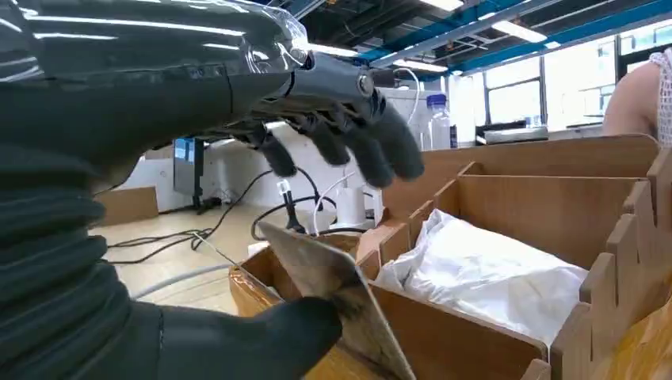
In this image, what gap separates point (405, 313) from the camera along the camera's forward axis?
137 millimetres

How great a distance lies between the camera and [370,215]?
625 millimetres

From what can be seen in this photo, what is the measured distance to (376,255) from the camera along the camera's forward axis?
187 mm

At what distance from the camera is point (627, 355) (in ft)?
0.41

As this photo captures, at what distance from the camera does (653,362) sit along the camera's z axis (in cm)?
13.9
